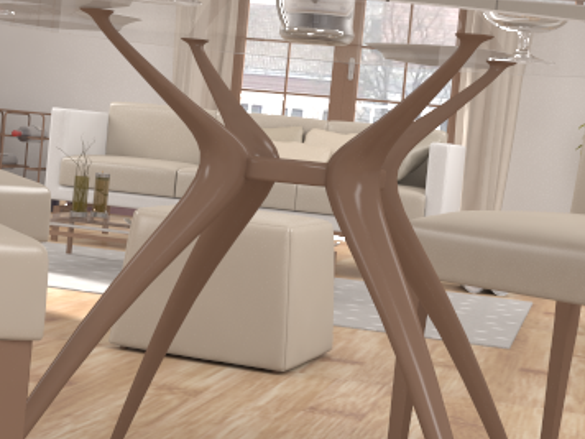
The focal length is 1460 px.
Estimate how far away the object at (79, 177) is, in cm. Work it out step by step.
Endpoints: (81, 139), (86, 212)
Real size ≈ 30.5 cm
Size in pixels = √((86 - 81)² + (212 - 139)²) = 73 px
Distance = focal length · real size / size in pixels = 1460 · 30.5 / 73 = 610.0 cm
